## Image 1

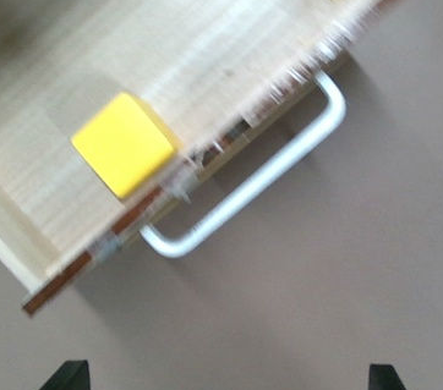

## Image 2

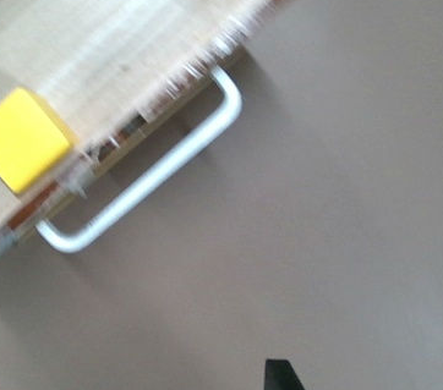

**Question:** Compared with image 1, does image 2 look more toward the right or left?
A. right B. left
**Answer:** A

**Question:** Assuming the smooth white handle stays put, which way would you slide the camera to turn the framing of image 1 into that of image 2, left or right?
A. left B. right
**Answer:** B

